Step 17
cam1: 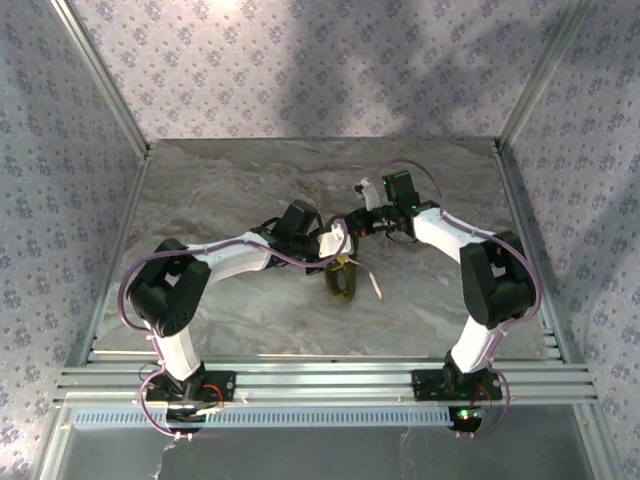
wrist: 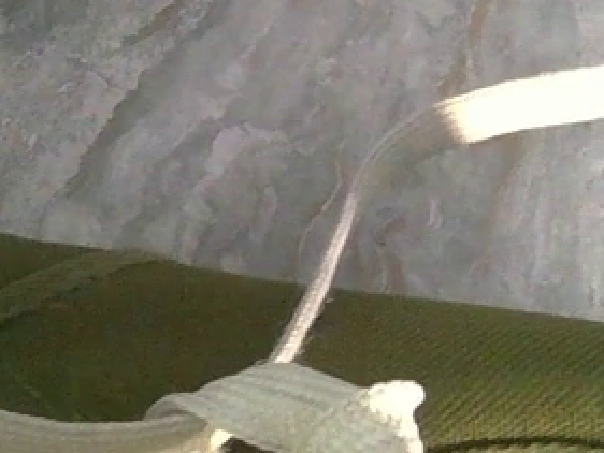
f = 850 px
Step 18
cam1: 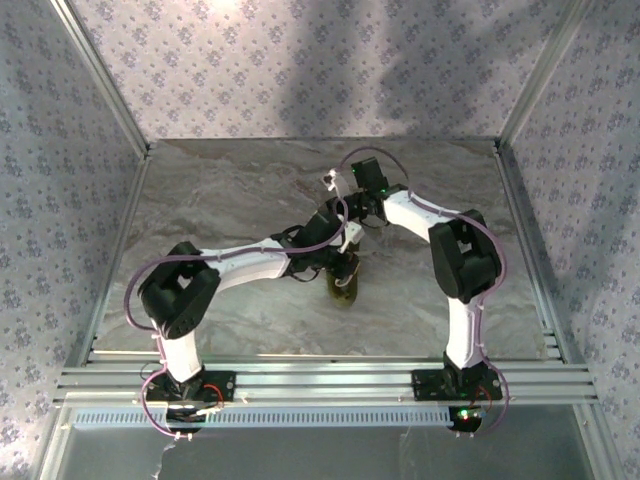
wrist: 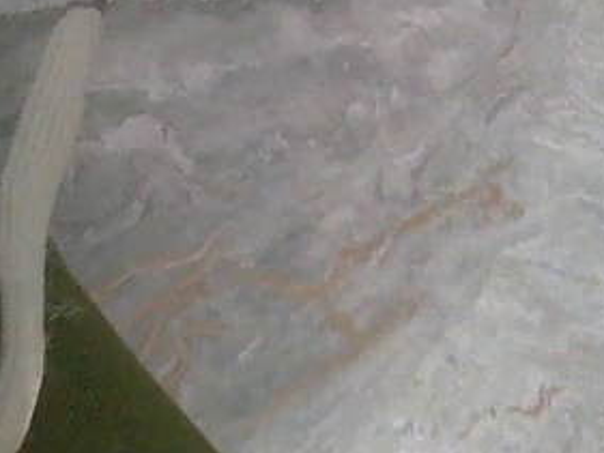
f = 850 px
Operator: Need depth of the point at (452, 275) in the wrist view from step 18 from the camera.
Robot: That's 19.3 cm.
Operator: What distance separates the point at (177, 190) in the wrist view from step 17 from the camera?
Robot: Looks like 19.0 cm.
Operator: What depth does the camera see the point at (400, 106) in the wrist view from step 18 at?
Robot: Estimated at 19.5 cm.
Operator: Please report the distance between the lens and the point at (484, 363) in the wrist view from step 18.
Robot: The depth is 19.3 cm.
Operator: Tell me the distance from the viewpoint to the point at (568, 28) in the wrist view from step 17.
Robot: That's 19.4 cm.
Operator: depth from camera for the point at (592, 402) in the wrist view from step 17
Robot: Approximately 11.9 cm.
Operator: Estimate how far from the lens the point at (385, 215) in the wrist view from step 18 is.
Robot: Around 18.9 cm.
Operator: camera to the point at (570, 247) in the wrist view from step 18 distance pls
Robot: 20.9 cm from the camera.
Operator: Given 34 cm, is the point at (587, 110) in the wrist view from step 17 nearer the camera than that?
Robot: Yes.
